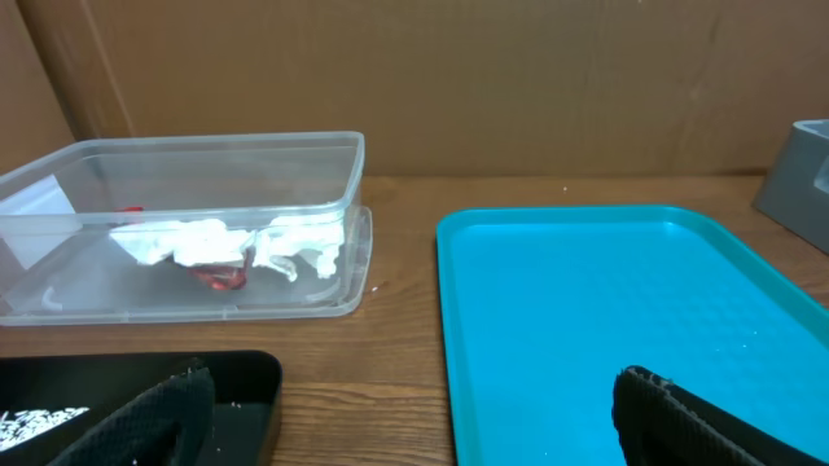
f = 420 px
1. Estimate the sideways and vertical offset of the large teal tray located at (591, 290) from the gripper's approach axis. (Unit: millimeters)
right: 159 mm, down: 143 mm
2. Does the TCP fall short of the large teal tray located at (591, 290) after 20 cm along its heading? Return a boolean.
true
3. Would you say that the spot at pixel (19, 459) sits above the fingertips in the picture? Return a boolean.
false
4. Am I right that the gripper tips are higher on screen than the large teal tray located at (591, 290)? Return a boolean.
false
